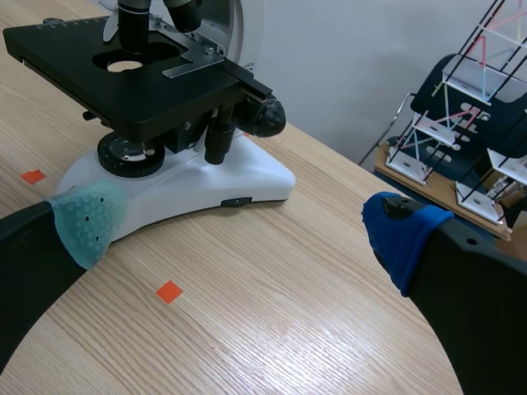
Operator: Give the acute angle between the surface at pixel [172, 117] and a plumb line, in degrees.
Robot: 8 deg
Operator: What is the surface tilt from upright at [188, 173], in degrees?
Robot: 58 deg
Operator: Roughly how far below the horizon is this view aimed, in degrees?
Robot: 43 deg
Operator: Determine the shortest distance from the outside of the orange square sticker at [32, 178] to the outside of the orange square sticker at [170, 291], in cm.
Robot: 20 cm
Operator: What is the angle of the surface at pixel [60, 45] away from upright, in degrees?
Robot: 88 deg
